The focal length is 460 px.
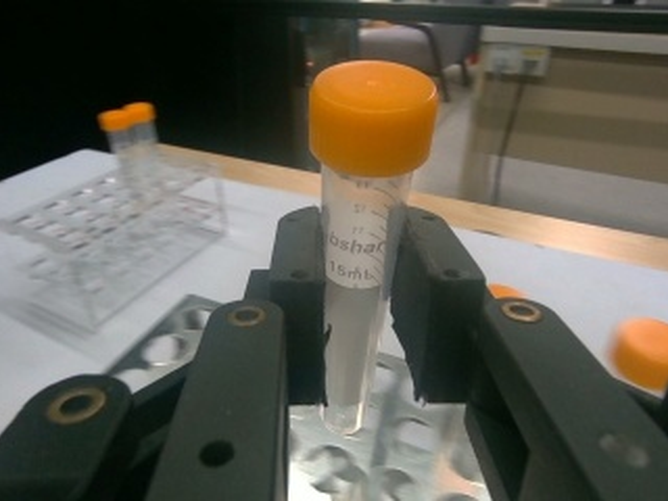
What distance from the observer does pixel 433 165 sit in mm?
2356

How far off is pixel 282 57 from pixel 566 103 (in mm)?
889

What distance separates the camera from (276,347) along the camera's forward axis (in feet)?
0.205

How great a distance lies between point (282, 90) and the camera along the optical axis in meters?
1.534

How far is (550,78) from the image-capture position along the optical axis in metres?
1.349

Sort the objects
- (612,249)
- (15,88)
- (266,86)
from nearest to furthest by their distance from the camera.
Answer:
(612,249) < (15,88) < (266,86)

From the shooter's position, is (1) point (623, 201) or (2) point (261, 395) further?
(1) point (623, 201)

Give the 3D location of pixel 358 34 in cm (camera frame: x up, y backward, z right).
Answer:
(94.0, -197.0, 10.5)

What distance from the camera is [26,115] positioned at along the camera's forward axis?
98.7cm

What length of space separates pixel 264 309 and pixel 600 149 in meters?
1.569

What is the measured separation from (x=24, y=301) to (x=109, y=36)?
3.419ft

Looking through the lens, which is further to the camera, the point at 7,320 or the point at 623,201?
the point at 623,201

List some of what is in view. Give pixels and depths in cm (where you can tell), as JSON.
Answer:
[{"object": "orange cap", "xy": [372, 120], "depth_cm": 6.1}, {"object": "metal rack", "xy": [176, 337]}]

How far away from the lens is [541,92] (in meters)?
1.378

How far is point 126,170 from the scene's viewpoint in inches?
15.22

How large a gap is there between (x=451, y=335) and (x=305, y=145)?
1660mm

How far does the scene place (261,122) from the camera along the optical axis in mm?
1553

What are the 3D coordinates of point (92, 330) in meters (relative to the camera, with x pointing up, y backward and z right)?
(-0.058, -0.325, -0.175)
